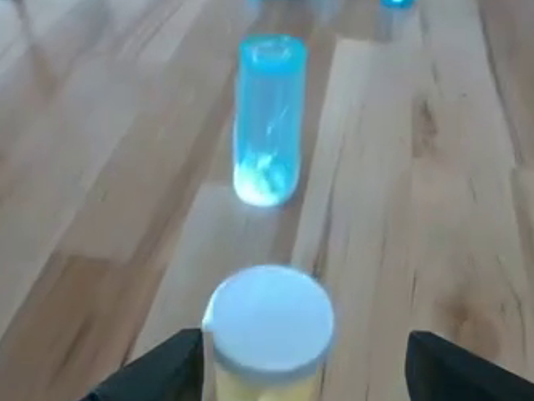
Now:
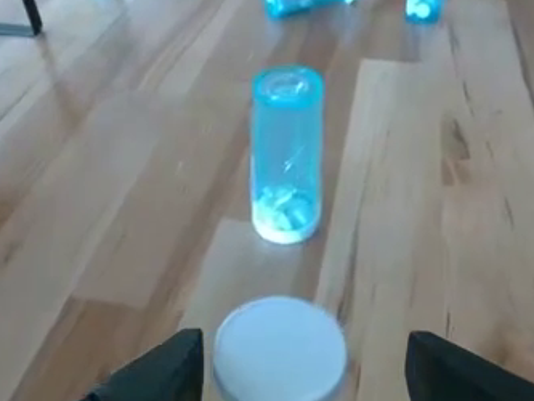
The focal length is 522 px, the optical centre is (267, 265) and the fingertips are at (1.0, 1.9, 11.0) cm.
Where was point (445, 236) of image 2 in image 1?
[413, 205]
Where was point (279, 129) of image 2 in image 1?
[263, 93]
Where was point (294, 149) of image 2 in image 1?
[276, 114]
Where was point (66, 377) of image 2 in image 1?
[51, 330]
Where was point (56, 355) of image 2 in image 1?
[41, 306]
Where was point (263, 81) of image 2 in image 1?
[249, 46]
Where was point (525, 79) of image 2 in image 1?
[490, 65]
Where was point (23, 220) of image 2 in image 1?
[4, 177]
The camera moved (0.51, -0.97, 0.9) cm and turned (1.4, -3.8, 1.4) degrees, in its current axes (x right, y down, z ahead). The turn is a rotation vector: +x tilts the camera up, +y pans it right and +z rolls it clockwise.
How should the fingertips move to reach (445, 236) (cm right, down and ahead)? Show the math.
Match in image 1: (413, 205)
Lens distortion: small
Without the rotation = (413, 205) rotated by (-1.4, 3.8, -1.4) degrees = (449, 213)
Disparity in y = 213 - 236 = -23 px
Pixels from centre = 213 - 265 = -52 px
Depth = (focal length * move down - pixels from centre * move ahead) / disparity = (522 * (-0.97) - (-52) * 0.9) / (-23) = (-506.34 - (-46.8)) / (-23) = -459.54 / (-23) = 20.0 cm
Right of the camera = (x - centre x) * depth / focal length = (445 - 267) * 20.0 / 522 = 6.8 cm
Down from the camera = (y - centre y) * depth / focal length = (236 - 265) * 20.0 / 522 = -1.1 cm
From the fingertips = (right, down, depth) - fingertips = (6.8, -1.1, 20.0) - (1.0, 1.9, 11.0) = (5.8, -3.0, 9.0) cm
Would closing now pinch that exact spot? no
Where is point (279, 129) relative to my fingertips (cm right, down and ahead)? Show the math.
Match in image 1: (263, 93)
Lens distortion: small
Without the rotation = (263, 93) rotated by (-1.4, 3.8, -1.4) degrees = (294, 107)
Disparity in y = 107 - 129 = -22 px
Pixels from centre = 107 - 265 = -158 px
Depth = (focal length * move down - pixels from centre * move ahead) / disparity = (522 * (-0.97) - (-158) * 0.9) / (-22) = (-506.34 - (-142.2)) / (-22) = -364.14 / (-22) = 16.6 cm
Right of the camera = (x - centre x) * depth / focal length = (279 - 267) * 16.6 / 522 = 0.4 cm
Down from the camera = (y - centre y) * depth / focal length = (129 - 265) * 16.6 / 522 = -4.3 cm
From the fingertips = (right, down, depth) - fingertips = (0.4, -4.3, 16.6) - (1.0, 1.9, 11.0) = (-0.6, -6.2, 5.6) cm
Would closing now pinch that exact spot? no
